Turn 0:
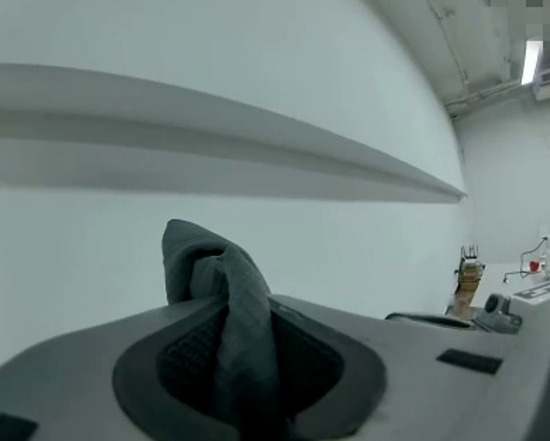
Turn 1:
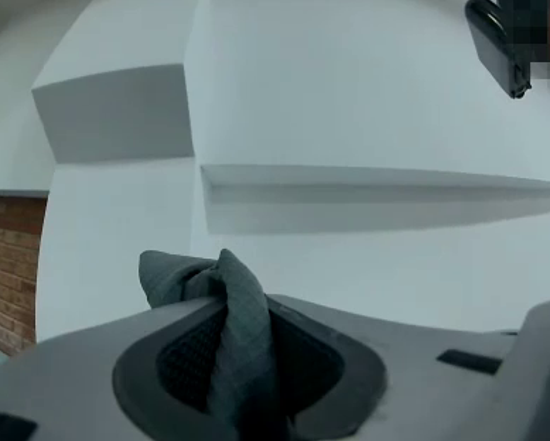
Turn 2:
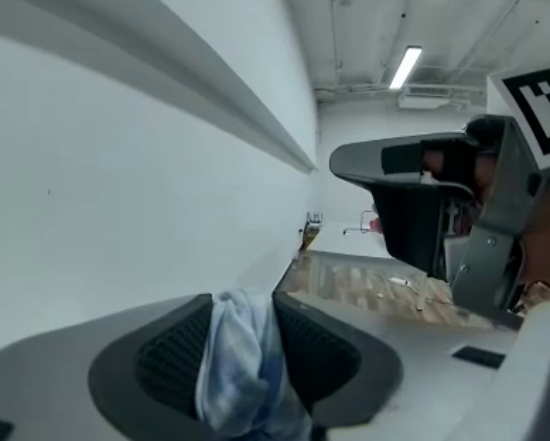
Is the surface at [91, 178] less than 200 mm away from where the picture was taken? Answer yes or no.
No.
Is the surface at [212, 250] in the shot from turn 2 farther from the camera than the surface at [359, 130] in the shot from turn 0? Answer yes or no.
Yes.
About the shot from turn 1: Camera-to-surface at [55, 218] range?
Around 380 mm.
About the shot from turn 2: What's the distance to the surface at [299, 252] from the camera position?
Around 3308 mm.
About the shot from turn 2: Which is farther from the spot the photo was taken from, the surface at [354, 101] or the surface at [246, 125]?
The surface at [354, 101].
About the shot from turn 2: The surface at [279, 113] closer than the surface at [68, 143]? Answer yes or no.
No.
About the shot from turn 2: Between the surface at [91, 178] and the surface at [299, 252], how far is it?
Around 3102 mm.
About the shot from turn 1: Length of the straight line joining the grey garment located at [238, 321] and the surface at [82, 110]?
Around 535 mm.
